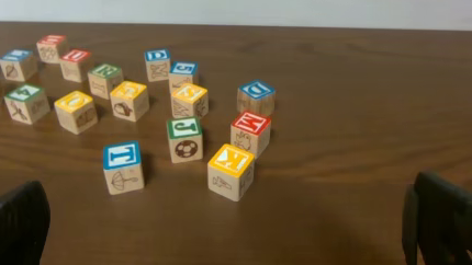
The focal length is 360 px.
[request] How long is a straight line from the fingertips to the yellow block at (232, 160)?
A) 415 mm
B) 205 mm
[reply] B
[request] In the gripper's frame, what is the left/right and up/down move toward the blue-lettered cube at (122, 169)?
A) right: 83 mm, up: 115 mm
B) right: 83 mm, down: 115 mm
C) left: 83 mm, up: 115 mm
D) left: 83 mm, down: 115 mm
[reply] D
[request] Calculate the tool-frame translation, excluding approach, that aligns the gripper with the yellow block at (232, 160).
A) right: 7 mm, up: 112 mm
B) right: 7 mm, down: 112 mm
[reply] B
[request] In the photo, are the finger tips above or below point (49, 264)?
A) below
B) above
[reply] B
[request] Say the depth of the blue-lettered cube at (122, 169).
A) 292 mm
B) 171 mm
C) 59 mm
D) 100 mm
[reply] A
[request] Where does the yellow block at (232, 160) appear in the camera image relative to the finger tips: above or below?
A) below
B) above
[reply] B
